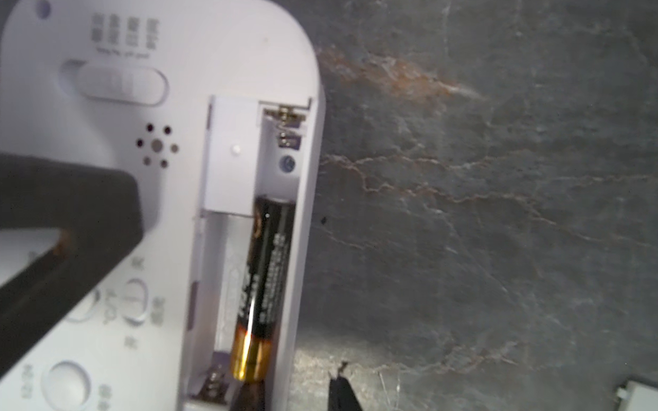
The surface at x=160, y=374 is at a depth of 3.2 inches.
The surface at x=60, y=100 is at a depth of 2.9 inches.
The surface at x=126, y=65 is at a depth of 2.9 inches.
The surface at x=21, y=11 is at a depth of 2.8 inches.
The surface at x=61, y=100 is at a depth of 2.9 inches.
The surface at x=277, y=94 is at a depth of 3.0 inches.
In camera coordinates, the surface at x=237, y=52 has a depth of 3.0 inches.
